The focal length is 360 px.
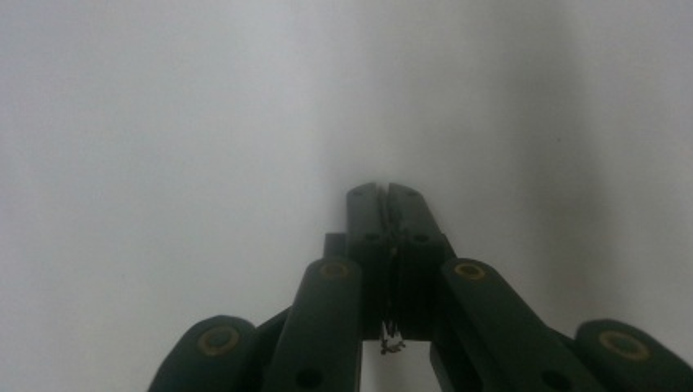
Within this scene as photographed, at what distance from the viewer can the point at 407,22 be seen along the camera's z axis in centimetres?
10.6

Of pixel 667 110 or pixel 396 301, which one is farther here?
pixel 667 110

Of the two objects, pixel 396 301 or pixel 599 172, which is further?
pixel 599 172

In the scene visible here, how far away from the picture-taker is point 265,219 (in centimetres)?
11.3

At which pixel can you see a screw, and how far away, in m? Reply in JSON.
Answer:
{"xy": [391, 345], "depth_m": 0.098}

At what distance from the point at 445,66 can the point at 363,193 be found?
1.81 inches

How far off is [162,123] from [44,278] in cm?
6.5

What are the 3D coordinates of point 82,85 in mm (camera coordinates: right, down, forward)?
(-81, -34, 109)

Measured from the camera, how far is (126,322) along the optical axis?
117 mm

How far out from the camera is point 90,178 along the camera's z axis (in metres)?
0.11

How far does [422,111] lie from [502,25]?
1.37 inches

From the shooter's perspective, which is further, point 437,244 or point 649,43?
point 649,43

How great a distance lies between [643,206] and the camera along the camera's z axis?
11.1cm

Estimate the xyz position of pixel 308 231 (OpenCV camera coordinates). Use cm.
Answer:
(-1.2, 1.1, 11.3)

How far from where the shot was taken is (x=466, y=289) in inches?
2.66

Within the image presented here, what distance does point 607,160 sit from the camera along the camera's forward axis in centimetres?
11.0

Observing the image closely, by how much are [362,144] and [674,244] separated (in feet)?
0.34

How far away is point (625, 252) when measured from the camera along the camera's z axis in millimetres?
113
